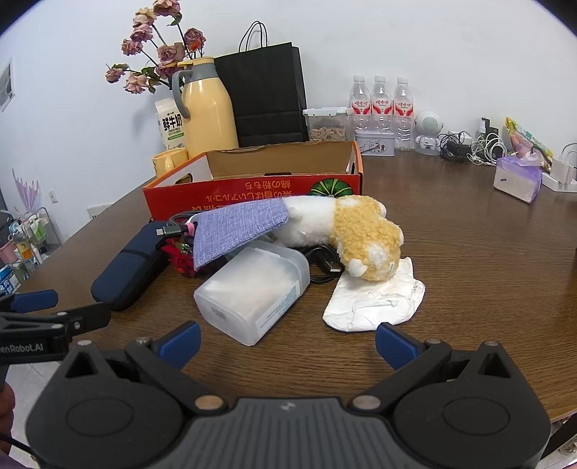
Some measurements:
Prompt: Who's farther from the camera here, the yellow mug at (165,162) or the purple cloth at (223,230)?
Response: the yellow mug

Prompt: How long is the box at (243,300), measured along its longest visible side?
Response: 94 mm

